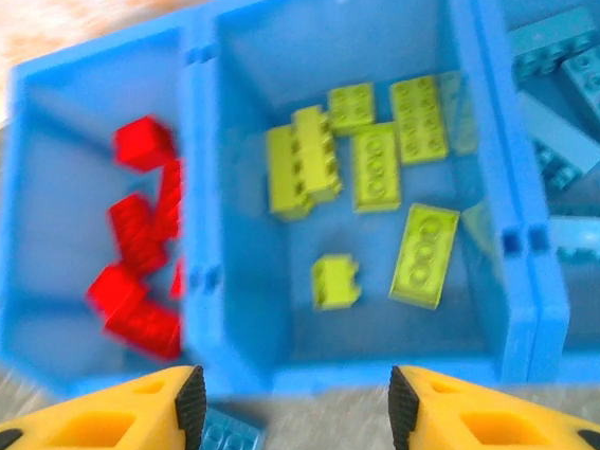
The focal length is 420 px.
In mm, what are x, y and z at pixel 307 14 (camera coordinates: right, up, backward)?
(5, 129, -254)

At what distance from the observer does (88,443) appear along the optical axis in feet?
0.23

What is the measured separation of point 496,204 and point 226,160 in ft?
0.47

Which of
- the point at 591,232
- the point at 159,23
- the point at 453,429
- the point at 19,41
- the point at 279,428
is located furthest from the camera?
the point at 19,41

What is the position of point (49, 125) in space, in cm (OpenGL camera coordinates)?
(-18.8, 7.5, -30.7)

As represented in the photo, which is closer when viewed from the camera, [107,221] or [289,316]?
[289,316]

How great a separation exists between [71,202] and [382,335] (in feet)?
0.83

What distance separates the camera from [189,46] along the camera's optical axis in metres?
0.25

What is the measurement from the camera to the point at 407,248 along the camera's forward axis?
0.930 feet

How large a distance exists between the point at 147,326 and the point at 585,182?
1.067 ft

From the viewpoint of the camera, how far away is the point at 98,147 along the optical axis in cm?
35.3

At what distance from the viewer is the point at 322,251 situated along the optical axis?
312 mm

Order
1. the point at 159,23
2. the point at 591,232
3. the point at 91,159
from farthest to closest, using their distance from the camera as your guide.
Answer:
the point at 91,159 > the point at 159,23 > the point at 591,232

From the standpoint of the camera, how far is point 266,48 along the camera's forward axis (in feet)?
0.92

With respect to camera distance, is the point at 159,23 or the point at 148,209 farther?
the point at 148,209

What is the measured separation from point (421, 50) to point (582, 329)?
0.21 m

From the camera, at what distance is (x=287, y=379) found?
24.6 cm

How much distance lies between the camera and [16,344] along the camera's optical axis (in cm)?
25.6

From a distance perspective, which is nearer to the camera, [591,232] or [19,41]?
[591,232]

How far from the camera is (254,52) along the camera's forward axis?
282 millimetres

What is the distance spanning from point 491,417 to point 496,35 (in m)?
0.19

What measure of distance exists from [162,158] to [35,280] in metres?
0.14

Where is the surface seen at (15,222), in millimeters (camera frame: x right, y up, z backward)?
(-189, 1, -269)
